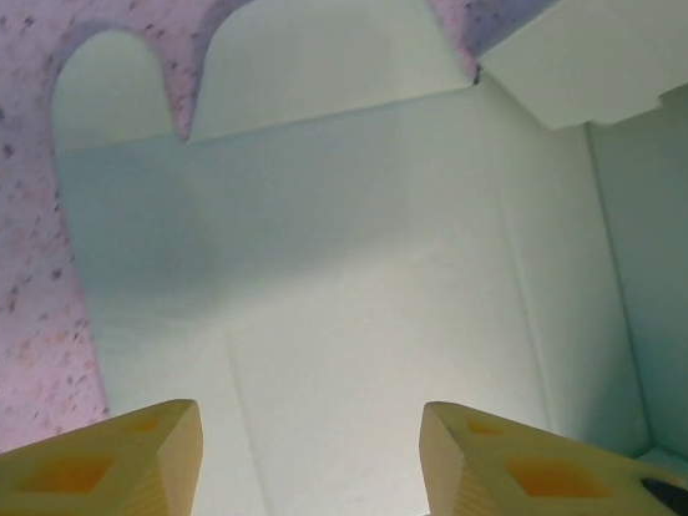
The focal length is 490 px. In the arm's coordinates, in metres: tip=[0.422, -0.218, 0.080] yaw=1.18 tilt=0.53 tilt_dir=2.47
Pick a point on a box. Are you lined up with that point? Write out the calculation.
Box: at (377, 234)
Spot straight below the gripper: (278, 360)
Gap right in the image ~ 0.033 m
Gap up in the image ~ 0.042 m
Image right, in the arm's axes = (cos(yaw), sin(yaw)) = (cos(1.18), sin(1.18)) = (0.381, 0.925)
Image up, in the arm's axes = (-sin(yaw), cos(yaw)) = (-0.925, 0.381)
Move = gap right * image right + gap up * image up = 0.033 * (0.381, 0.925) + 0.042 * (-0.925, 0.381) = (-0.026, 0.047) m
New position = tip + move = (0.422, -0.218) + (-0.026, 0.047) = (0.396, -0.171) m
Length of the move = sqrt((-0.026)**2 + 0.047**2) = 0.054 m
Lined up (within 0.02 m)? 0.054 >= 0.02, so no
